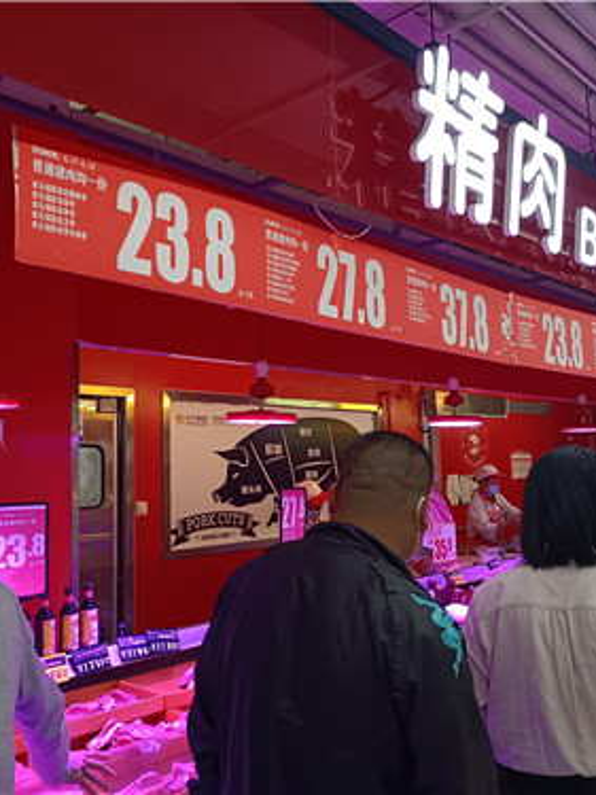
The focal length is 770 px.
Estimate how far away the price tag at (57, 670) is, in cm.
241.4
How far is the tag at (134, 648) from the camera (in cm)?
268.7
